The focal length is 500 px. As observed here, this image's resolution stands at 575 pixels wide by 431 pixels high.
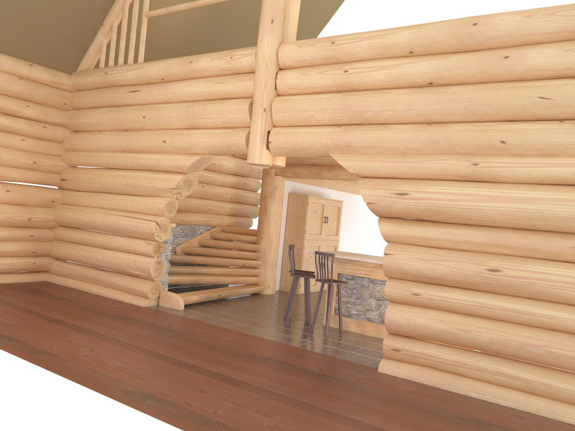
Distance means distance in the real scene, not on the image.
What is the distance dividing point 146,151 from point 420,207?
17.5ft

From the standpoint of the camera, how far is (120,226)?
9249mm

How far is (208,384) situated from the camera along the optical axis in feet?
17.2

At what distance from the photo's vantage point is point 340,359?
262 inches

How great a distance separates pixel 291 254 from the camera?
335 inches

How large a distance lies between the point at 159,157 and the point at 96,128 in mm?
2092

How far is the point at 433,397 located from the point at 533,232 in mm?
2165

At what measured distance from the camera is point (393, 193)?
633 cm

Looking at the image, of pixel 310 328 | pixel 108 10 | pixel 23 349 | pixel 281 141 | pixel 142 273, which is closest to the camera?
pixel 23 349

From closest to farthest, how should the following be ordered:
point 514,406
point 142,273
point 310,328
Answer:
1. point 514,406
2. point 310,328
3. point 142,273

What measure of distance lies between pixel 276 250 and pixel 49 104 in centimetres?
576

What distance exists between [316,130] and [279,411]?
394 cm

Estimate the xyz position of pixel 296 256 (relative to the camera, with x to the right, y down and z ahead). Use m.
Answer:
(0.21, 1.00, 12.08)

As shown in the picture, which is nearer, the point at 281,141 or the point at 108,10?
the point at 281,141

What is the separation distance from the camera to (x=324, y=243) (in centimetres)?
1277

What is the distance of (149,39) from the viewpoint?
11.1 metres

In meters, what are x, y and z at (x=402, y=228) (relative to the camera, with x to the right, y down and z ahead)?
(1.48, 0.17, 6.38)

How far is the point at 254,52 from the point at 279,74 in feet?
2.09

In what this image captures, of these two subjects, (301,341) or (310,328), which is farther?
(310,328)

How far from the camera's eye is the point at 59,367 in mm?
5306

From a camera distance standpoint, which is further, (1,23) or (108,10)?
(108,10)

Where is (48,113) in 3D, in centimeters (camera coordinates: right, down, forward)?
(-488, -208, 1015)

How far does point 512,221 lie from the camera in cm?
561
